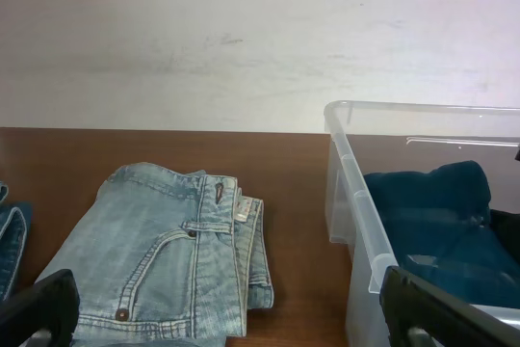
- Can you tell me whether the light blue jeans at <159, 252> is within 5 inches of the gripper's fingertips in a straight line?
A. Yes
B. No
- B
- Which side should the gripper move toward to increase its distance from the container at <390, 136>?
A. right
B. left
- B
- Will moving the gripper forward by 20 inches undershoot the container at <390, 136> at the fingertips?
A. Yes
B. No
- B
